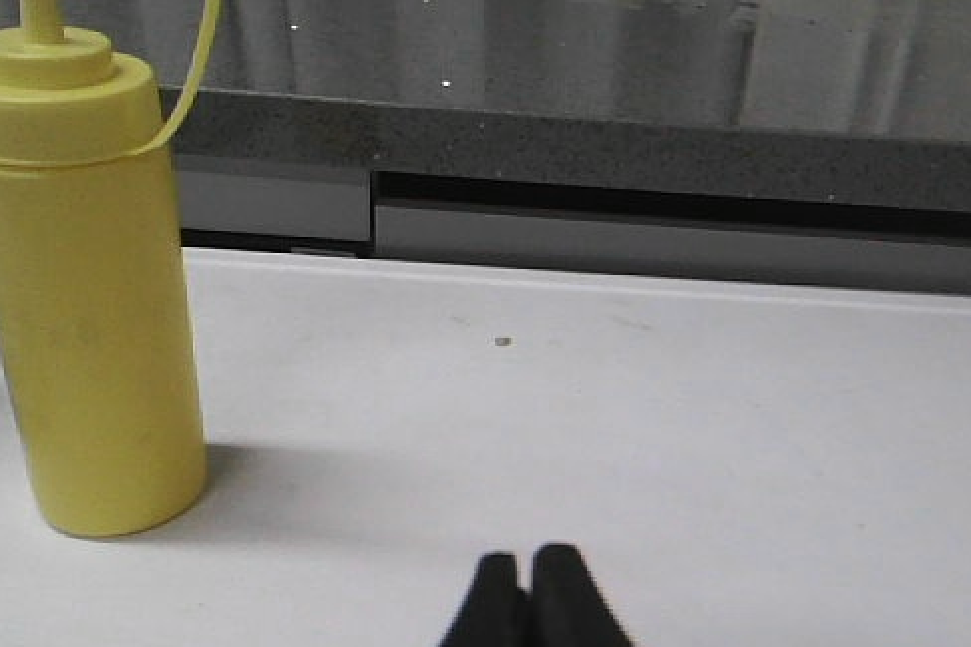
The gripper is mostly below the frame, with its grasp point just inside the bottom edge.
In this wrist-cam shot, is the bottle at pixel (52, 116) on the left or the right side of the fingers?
The side of the gripper that the bottle at pixel (52, 116) is on is the left.
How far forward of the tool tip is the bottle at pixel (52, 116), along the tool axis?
Looking down the gripper's axis, the fingertips are behind the bottle at pixel (52, 116) by 19.4 centimeters.
